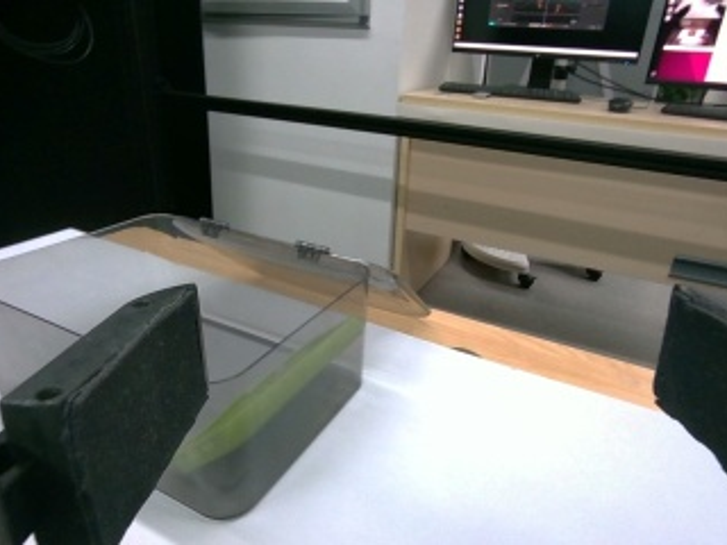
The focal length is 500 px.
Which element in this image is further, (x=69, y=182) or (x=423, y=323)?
(x=69, y=182)

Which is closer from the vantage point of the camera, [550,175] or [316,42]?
[550,175]

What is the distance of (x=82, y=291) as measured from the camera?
41.2 centimetres

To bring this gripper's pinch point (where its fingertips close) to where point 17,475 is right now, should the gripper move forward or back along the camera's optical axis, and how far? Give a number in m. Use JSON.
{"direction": "back", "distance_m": 0.052}

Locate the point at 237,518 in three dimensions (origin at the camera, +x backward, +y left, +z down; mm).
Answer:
(-283, 71, 140)

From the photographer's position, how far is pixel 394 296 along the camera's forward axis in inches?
17.78

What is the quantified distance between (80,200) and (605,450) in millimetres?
1625

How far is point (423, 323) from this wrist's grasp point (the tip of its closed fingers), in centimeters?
42.0

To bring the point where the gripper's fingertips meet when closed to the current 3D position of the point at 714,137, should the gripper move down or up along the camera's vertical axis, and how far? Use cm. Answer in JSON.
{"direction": "up", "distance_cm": 31.2}

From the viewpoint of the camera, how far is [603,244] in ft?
4.357

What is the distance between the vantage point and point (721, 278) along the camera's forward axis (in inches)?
48.01

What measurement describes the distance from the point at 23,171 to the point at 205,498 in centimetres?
145.4

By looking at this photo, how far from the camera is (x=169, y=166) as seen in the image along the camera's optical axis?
159.4cm

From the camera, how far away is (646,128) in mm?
1137

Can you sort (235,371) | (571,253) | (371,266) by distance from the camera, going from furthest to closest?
(571,253) → (235,371) → (371,266)

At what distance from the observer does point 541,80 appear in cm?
166.8

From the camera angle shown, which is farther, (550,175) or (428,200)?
(428,200)

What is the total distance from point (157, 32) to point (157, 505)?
150.8 cm

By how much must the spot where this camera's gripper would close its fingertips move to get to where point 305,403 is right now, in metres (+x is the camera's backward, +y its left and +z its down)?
(-0.201, 0.050, 0.076)

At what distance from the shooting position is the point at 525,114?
1.254 meters

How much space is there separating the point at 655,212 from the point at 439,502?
1203 mm

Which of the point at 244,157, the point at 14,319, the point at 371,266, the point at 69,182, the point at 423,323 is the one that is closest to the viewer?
the point at 14,319

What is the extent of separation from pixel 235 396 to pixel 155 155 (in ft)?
4.830

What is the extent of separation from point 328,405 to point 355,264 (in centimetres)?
10.5

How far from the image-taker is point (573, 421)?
0.364 metres

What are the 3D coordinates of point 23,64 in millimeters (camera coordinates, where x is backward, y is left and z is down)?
(-1317, 884, -543)

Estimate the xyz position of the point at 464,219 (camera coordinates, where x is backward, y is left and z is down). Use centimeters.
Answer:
(-149.6, -31.0, -16.3)
